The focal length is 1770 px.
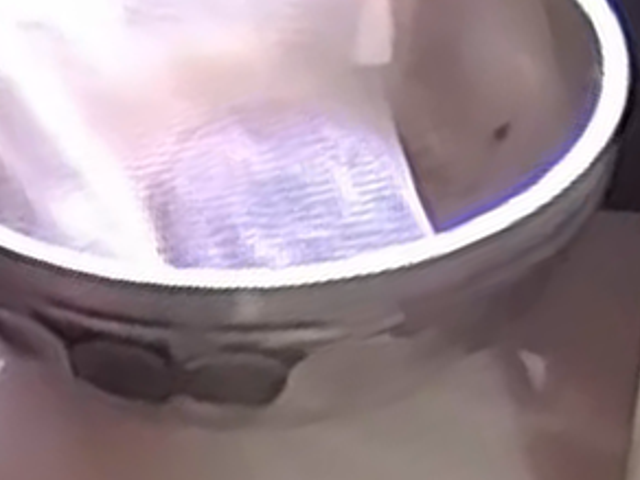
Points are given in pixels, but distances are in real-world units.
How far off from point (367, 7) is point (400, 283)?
0.335 ft

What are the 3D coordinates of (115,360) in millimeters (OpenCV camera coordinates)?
(-33, 20, 287)

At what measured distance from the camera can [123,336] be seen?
0.921 feet

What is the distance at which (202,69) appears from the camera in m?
0.354

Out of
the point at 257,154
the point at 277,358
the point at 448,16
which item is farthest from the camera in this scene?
the point at 448,16

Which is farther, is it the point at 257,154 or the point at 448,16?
the point at 448,16

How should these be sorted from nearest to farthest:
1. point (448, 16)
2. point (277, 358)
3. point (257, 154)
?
1. point (277, 358)
2. point (257, 154)
3. point (448, 16)

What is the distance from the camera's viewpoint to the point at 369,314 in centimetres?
28.1

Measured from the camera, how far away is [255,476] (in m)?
0.317

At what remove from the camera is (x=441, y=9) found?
0.393 metres

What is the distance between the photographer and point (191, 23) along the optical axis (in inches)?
14.31

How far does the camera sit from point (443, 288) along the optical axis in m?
0.282

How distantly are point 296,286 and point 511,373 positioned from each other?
0.076 metres

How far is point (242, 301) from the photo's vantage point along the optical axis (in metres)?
0.273

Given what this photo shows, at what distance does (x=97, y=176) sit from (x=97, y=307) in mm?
47

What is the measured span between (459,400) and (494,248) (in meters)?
0.055

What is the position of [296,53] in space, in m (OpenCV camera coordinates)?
(-0.005, -0.037, 0.354)

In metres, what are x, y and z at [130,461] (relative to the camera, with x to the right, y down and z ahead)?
(-0.035, 0.041, 0.323)

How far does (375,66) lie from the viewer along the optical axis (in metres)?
0.362

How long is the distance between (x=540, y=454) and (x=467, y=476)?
0.048ft

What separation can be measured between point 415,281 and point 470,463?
0.201ft
